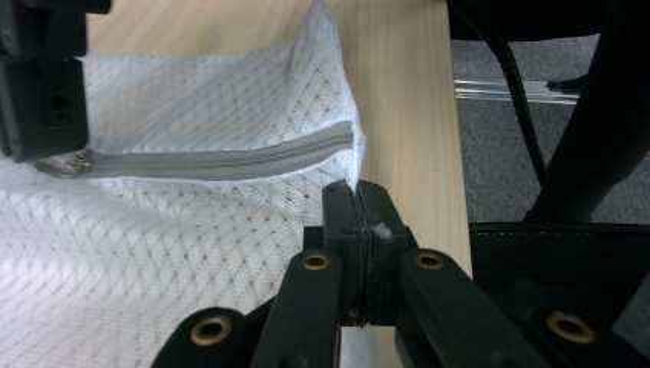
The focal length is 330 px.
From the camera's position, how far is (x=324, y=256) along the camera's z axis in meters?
0.071

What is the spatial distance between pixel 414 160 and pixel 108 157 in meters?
0.146

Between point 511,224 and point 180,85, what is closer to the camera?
point 180,85

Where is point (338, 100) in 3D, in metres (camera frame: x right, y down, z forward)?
(0.007, -0.038, 0.153)

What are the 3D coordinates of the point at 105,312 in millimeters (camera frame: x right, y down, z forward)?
(-83, 49, 124)

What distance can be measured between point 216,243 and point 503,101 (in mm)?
1104

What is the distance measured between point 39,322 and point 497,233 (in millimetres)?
273

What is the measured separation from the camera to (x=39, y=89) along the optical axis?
11.9cm

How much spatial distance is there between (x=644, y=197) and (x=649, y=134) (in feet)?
2.591

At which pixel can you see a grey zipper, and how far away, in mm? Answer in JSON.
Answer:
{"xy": [223, 161], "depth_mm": 145}

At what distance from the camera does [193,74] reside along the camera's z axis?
18.7 centimetres

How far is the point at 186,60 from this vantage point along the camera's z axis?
19.4cm

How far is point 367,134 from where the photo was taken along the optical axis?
155mm

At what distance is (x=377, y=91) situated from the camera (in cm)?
17.3

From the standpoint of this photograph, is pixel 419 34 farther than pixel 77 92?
Yes

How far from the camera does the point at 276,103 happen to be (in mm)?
166

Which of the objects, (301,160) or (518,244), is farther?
(518,244)

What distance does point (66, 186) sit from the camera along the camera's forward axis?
0.149 metres
